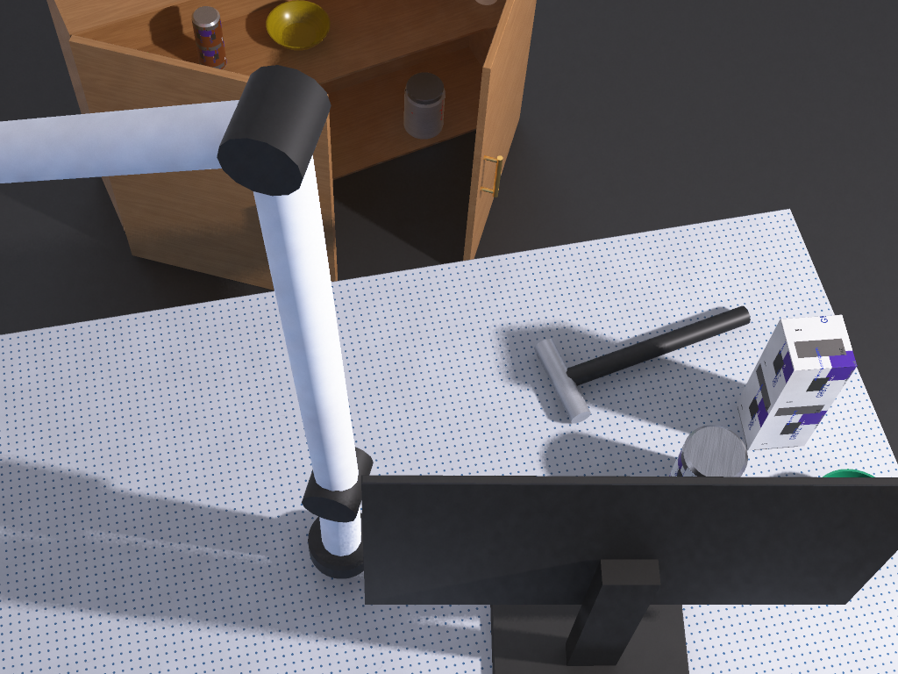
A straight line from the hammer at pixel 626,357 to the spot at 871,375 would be 1.2 meters long.
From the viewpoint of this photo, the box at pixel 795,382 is 1.5 meters away.
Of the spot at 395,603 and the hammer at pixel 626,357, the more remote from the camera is the hammer at pixel 626,357.
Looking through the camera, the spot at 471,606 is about 1.5 meters away.
